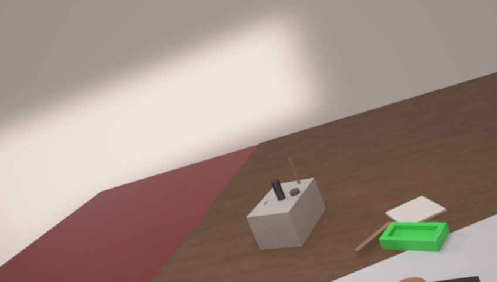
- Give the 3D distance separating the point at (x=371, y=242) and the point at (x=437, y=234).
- approx. 10.2 centimeters
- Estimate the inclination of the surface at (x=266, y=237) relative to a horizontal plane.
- approx. 90 degrees
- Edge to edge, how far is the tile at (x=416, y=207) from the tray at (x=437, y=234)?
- approx. 0.6 centimeters
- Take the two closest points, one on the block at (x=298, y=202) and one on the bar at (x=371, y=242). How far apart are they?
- approx. 11.5 centimeters
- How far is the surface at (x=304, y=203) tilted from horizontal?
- approx. 90 degrees
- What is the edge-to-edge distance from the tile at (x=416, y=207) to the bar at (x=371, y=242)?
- approx. 1.2 centimeters
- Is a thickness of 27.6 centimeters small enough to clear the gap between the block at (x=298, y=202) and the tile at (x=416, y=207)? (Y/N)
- N
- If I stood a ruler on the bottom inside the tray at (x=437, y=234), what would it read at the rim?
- approx. 0.8 centimeters
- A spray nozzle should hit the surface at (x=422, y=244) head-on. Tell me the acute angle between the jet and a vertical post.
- approx. 90 degrees
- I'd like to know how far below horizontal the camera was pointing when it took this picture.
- approx. 13 degrees
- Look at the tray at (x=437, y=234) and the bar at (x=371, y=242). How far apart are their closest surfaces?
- approx. 0.8 centimeters
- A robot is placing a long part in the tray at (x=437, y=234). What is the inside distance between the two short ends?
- approx. 6.7 centimeters
